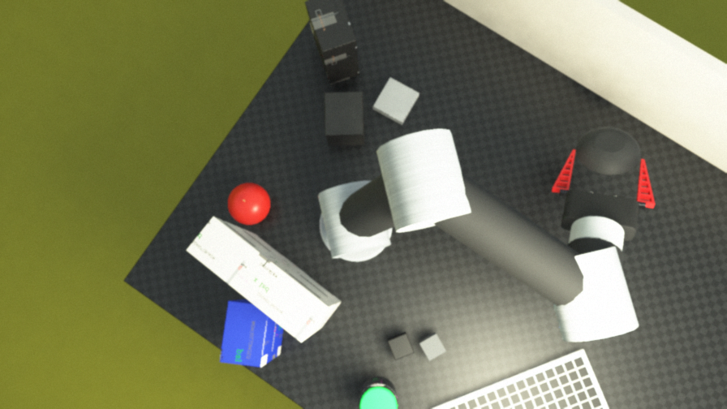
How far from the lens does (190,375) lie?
174.8cm

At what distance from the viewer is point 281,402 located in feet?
5.677

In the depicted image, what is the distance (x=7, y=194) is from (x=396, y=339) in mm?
1436

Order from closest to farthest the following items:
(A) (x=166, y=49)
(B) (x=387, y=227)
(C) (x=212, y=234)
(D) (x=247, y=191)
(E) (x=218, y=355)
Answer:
(C) (x=212, y=234)
(B) (x=387, y=227)
(D) (x=247, y=191)
(E) (x=218, y=355)
(A) (x=166, y=49)

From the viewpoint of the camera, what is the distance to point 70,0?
1924 mm

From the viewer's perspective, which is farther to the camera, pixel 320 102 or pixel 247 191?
pixel 320 102

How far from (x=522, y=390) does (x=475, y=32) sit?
69.4 cm

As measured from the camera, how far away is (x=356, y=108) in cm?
107.6

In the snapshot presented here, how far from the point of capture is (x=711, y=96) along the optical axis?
3.099ft

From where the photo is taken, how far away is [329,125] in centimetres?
107.3

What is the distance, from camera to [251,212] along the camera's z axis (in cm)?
107.1

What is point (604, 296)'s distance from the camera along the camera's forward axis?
0.789 metres

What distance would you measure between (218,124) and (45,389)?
95.1 centimetres

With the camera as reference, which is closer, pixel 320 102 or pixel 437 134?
pixel 437 134

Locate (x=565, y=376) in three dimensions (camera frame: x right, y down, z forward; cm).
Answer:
(36.7, 31.3, 106.4)

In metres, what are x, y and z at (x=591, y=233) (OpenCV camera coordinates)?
(0.332, 0.042, 0.853)

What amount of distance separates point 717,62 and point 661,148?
26.9 centimetres

